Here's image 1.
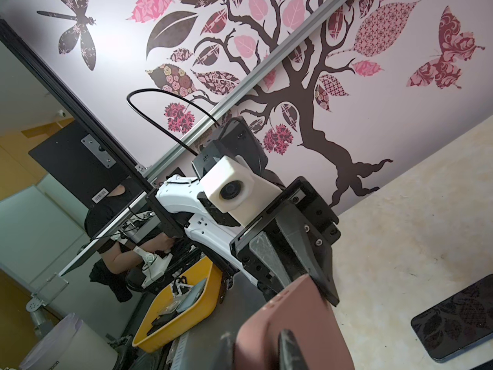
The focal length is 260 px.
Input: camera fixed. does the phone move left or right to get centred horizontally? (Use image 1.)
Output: left
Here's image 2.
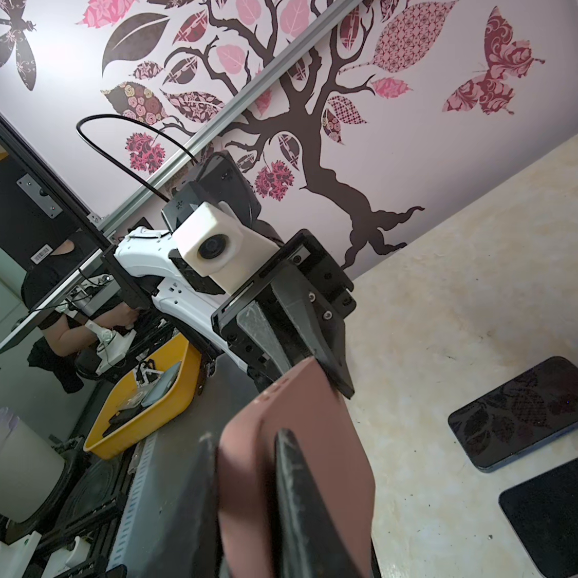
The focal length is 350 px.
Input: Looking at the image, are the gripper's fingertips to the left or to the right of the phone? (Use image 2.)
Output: left
